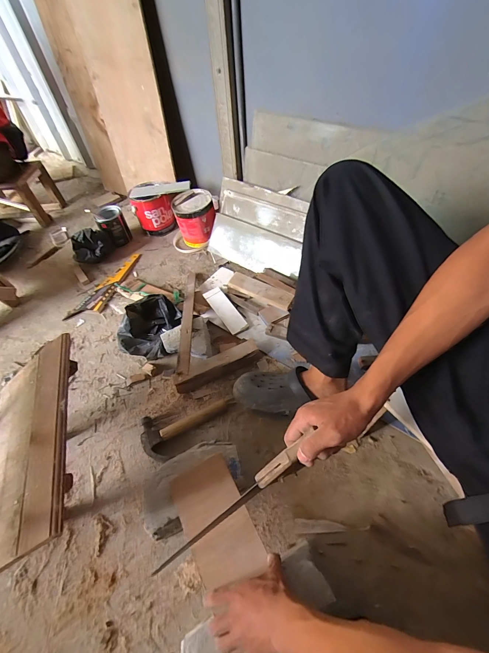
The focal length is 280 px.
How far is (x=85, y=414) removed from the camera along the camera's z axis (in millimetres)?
743

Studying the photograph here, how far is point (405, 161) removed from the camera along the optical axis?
685 millimetres

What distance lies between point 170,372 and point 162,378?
30mm

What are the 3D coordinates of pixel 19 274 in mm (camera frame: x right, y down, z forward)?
(-848, -196, 1074)

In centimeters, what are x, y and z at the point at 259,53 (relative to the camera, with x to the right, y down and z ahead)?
(4.3, -80.8, 84.4)

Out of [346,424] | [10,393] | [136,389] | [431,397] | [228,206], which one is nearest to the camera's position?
[346,424]

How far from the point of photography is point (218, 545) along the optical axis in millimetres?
488

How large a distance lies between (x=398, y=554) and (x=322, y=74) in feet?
4.034

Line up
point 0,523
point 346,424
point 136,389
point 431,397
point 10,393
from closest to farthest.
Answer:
point 346,424 < point 431,397 < point 0,523 < point 10,393 < point 136,389

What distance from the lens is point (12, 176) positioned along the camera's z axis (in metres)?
1.165

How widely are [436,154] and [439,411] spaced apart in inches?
23.76

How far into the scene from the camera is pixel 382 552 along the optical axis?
1.757 feet

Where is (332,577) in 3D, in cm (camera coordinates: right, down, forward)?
(16.1, 45.8, 52.0)

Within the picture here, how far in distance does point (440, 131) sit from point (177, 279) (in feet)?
2.707

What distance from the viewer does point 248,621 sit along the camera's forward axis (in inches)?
14.93

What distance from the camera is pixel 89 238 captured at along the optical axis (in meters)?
1.017

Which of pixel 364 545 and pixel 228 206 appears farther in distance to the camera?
pixel 228 206

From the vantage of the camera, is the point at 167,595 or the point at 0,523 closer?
the point at 0,523

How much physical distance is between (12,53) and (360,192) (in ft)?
5.556

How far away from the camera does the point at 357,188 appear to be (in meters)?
0.430

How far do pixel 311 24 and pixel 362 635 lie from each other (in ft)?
4.080

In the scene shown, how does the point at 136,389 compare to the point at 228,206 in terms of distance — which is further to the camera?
the point at 228,206

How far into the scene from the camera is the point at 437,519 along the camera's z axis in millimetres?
557
